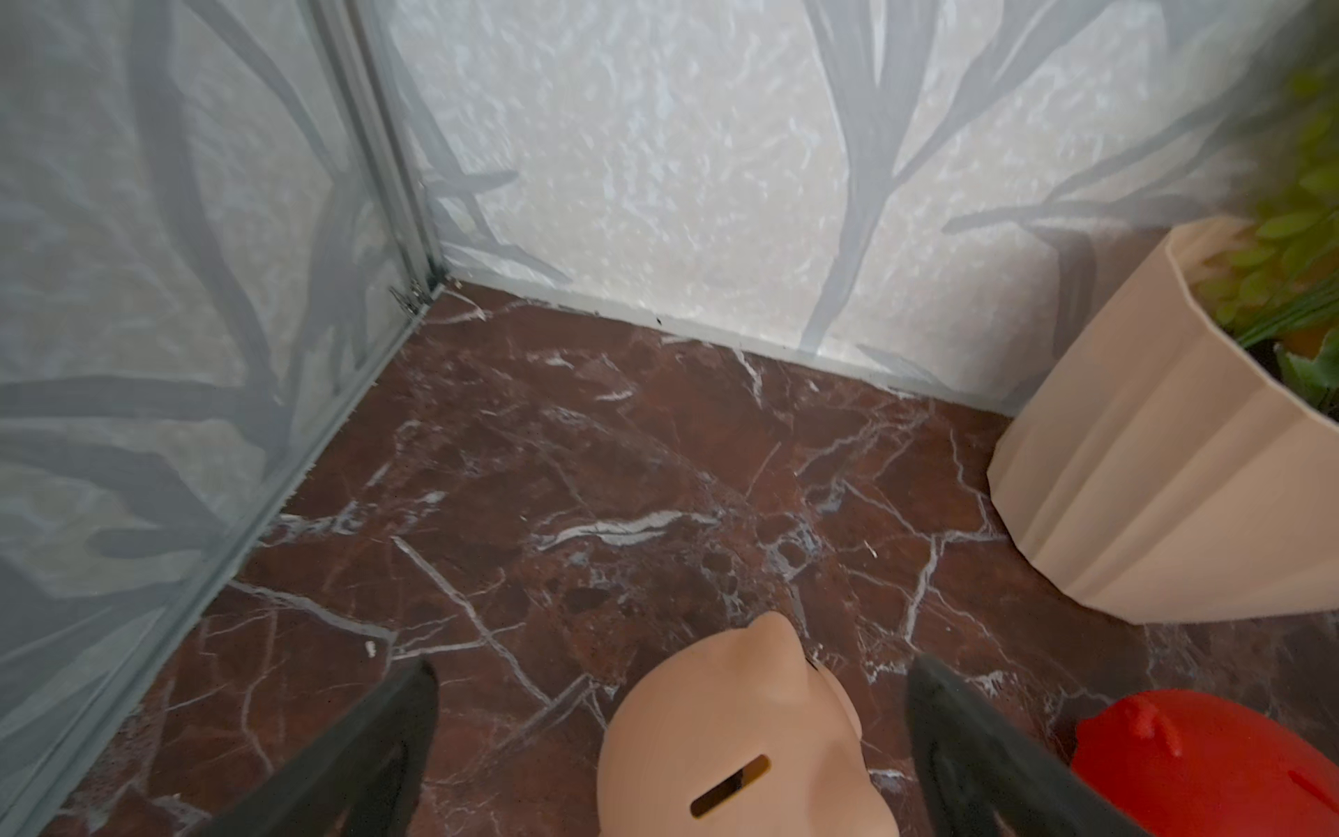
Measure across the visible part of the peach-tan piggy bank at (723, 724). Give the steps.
Physical size ≈ 10.5 cm
Opposite edges: (609, 724), (860, 724)
Apparent size = 860 - 609 = 251 px
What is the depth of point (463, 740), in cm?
24.7
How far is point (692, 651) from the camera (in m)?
0.211
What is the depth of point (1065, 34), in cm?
27.1
